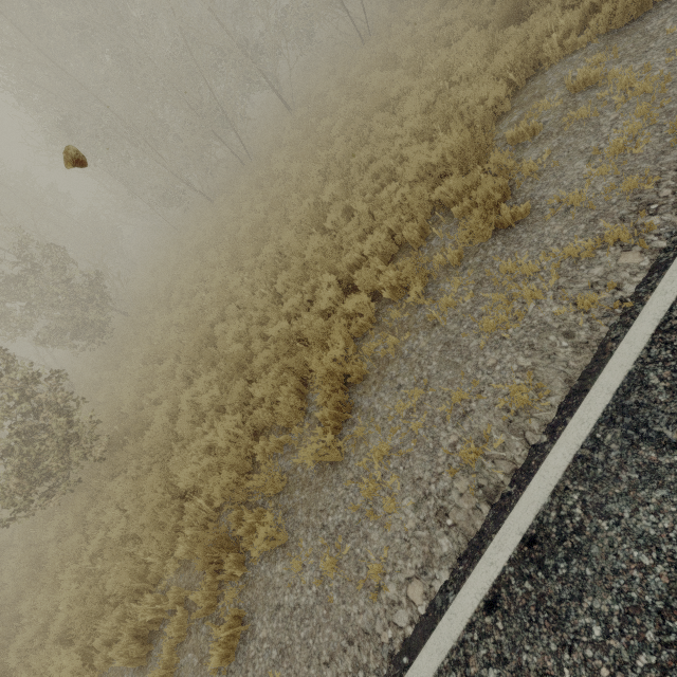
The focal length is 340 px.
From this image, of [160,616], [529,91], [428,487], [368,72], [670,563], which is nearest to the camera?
[670,563]

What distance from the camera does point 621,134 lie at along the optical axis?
4.46 m

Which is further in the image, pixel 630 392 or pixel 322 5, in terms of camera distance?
pixel 322 5

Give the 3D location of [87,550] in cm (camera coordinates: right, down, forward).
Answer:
(-576, 487, 777)

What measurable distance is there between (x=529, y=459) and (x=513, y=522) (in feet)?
1.88

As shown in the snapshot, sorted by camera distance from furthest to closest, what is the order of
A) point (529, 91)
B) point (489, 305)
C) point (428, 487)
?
point (529, 91)
point (489, 305)
point (428, 487)

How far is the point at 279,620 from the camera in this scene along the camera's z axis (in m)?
3.90

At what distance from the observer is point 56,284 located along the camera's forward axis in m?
13.5

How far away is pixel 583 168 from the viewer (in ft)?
15.0

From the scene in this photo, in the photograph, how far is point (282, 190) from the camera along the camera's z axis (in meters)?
12.1

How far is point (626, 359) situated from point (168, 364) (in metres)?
10.2

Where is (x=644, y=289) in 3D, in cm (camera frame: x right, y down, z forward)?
(293, -47, 324)

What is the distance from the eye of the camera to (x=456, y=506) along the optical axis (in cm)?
336

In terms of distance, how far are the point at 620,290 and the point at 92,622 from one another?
9.39 metres

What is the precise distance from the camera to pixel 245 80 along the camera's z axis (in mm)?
20344

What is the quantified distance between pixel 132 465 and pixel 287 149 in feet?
41.9

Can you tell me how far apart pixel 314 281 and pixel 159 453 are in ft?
16.9

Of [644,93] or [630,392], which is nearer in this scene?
[630,392]

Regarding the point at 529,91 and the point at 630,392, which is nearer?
the point at 630,392

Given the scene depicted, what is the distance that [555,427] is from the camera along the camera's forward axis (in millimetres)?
3092

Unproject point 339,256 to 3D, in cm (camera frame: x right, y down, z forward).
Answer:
(1, -181, 748)

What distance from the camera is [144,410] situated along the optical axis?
947 cm

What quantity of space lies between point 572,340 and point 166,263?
18.8 metres
